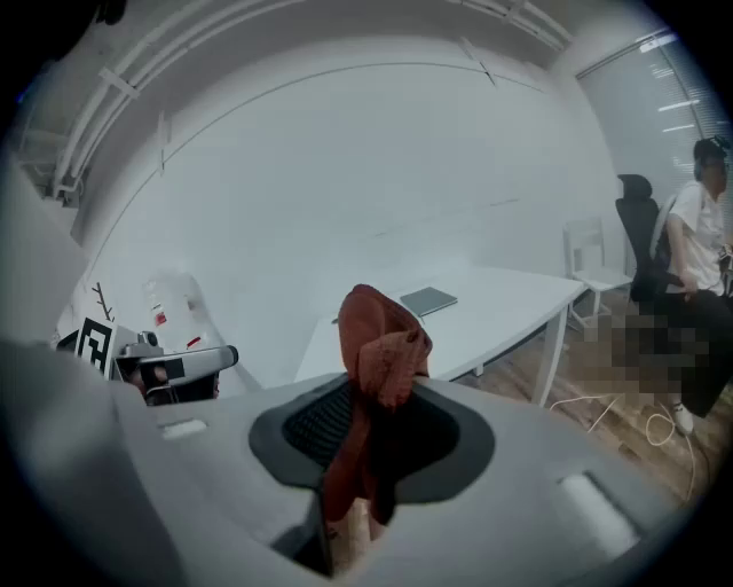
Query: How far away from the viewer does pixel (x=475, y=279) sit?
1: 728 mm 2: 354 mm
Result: 1
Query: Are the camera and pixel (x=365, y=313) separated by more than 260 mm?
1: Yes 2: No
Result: 2
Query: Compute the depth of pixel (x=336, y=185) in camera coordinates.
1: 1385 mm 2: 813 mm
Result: 2
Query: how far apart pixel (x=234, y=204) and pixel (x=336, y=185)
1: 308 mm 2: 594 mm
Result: 2
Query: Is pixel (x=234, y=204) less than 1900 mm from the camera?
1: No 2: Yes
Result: 2
